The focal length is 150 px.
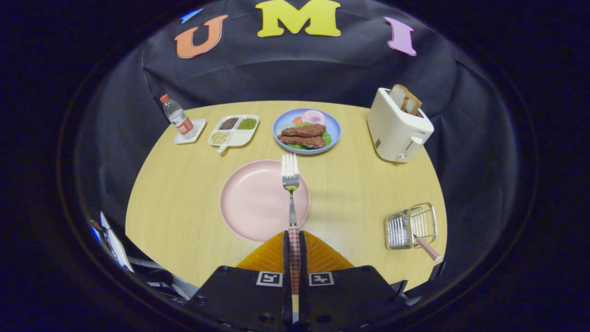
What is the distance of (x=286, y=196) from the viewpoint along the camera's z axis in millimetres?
331

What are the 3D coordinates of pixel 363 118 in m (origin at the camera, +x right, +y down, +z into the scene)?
(0.254, -0.228, 0.518)

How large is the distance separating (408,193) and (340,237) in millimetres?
245

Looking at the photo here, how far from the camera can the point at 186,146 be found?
42.6 cm

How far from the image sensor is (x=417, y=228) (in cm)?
24.8

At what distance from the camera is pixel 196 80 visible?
467 millimetres

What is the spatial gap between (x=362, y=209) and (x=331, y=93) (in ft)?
1.967

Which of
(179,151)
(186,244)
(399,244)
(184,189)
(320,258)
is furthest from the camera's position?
(179,151)

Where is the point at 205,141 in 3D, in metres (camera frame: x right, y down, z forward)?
(-0.324, -0.108, 0.435)

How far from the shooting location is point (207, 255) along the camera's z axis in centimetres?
23.9

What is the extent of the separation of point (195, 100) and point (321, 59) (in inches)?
26.97

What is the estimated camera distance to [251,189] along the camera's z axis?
13.27 inches

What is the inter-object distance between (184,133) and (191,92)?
1.283ft

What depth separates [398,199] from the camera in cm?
32.5

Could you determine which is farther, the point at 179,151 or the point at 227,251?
the point at 179,151

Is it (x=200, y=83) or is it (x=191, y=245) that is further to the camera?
(x=200, y=83)

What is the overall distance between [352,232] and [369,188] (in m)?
0.137

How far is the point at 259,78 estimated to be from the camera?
0.536 meters

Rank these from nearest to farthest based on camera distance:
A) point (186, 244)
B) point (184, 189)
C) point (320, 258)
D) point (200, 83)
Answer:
point (320, 258) → point (186, 244) → point (184, 189) → point (200, 83)

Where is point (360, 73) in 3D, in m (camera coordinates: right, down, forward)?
(0.277, -0.497, 0.492)

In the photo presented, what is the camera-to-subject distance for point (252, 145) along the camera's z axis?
16.86 inches

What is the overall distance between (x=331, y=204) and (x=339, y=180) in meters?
0.076
